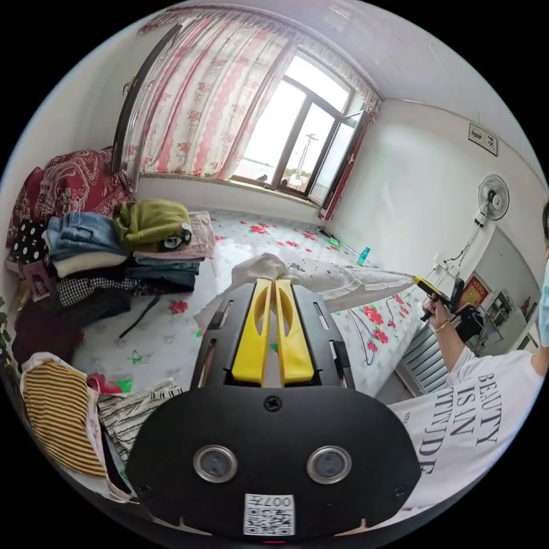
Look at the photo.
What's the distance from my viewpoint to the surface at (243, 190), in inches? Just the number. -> 61.8
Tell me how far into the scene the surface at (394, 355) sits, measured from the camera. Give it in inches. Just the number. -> 30.5
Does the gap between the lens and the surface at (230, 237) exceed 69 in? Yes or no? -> No
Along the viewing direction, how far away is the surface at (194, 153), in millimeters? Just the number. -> 1148
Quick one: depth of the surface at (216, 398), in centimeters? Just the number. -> 4.6
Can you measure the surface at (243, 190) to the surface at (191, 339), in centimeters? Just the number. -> 158.1
